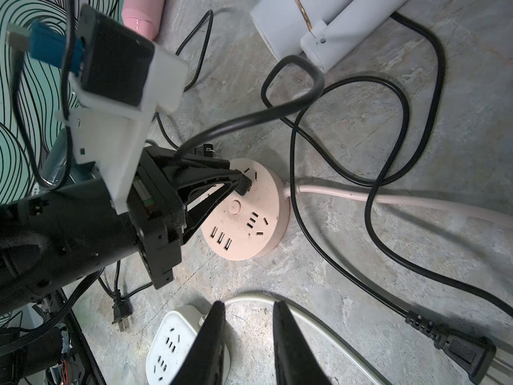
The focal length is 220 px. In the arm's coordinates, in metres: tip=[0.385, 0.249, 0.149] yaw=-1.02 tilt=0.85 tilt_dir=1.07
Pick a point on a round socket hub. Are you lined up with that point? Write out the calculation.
Round socket hub: at (247, 214)
Spot straight below the gripper: (315, 278)
Offset right in the image ≈ -0.062 m
Offset up in the image ≈ 0.060 m
Image right, in the arm's axes = (cos(yaw), sin(yaw)) = (cos(-1.02), sin(-1.02)) = (0.523, -0.852)
Image up, in the arm's axes = (-sin(yaw), cos(yaw)) = (0.852, 0.523)
Move = offset right · image right + offset up · image up = -0.062 · (0.523, -0.852) + 0.060 · (0.852, 0.523) = (0.019, 0.084) m
Target = tip + move = (0.385, 0.249) + (0.019, 0.084) = (0.404, 0.333) m
Distance to move = √(0.019² + 0.084²) = 0.086 m
Lined up (within 0.02 m)? 0.086 ≥ 0.02, so no
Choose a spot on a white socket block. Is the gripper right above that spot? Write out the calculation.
White socket block: at (173, 340)
Spot straight below the gripper: (315, 278)
Offset right in the image ≈ -0.164 m
Offset up in the image ≈ -0.074 m
Image right, in the arm's axes = (cos(yaw), sin(yaw)) = (cos(-1.02), sin(-1.02)) = (0.523, -0.852)
Image up, in the arm's axes = (-sin(yaw), cos(yaw)) = (0.852, 0.523)
Move = offset right · image right + offset up · image up = -0.164 · (0.523, -0.852) + (-0.074) · (0.852, 0.523) = (-0.149, 0.101) m
Target = tip + move = (0.385, 0.249) + (-0.149, 0.101) = (0.236, 0.350) m
Distance to move = √((-0.149)² + 0.101²) = 0.180 m
Lined up (within 0.02 m)? 0.180 ≥ 0.02, so no
